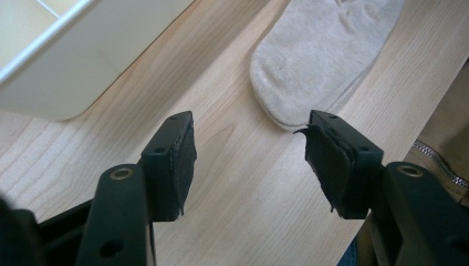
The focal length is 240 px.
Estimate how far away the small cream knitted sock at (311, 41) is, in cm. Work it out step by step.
True size ≈ 8.0 cm
Edge pixels: (279, 18), (362, 78)
Size in the image = sqrt((362 - 279)^2 + (78 - 18)^2) = 102 px
Depth = focal length * true size / size in the image = 240 * 8.0 / 102 = 18.8 cm
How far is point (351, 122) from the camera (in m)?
0.195
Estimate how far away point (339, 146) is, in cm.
8.3
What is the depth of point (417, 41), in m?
0.213
